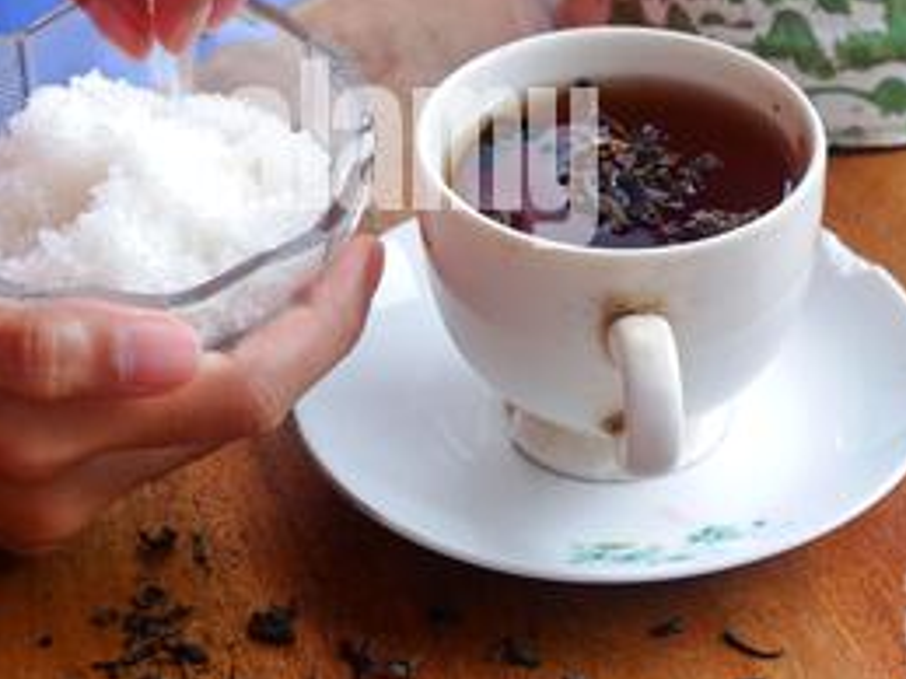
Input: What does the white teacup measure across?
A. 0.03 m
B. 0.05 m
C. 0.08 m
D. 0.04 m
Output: C
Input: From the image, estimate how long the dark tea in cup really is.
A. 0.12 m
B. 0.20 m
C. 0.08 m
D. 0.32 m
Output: C
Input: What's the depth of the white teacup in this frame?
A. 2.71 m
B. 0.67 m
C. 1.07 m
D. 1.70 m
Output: B
